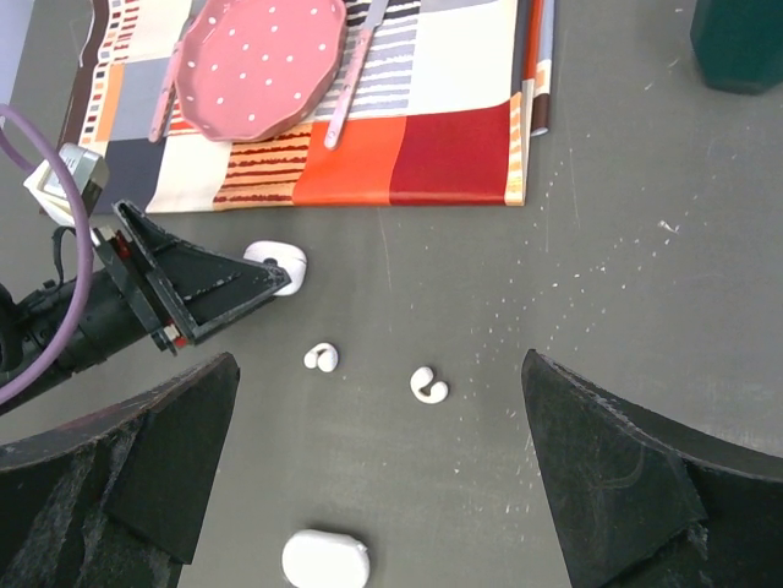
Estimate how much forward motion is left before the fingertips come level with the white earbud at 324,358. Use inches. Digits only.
5.0
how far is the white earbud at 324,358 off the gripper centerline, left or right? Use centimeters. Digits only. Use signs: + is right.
-4.9
